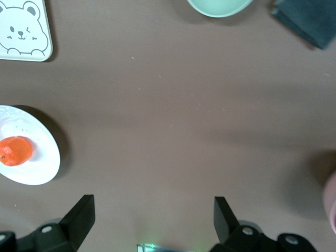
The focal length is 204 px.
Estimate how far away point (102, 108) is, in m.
0.47
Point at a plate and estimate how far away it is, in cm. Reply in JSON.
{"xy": [39, 165], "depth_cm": 54.2}
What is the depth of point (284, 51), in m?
0.37
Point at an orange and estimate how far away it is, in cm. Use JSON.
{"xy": [15, 150], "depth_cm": 47.9}
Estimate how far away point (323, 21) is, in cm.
32.8
